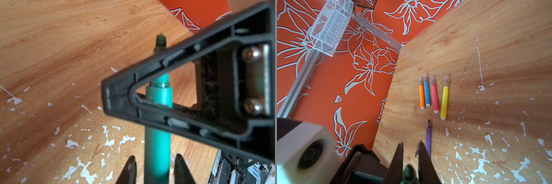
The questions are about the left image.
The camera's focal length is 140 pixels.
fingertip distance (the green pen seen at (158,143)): 23 millimetres.
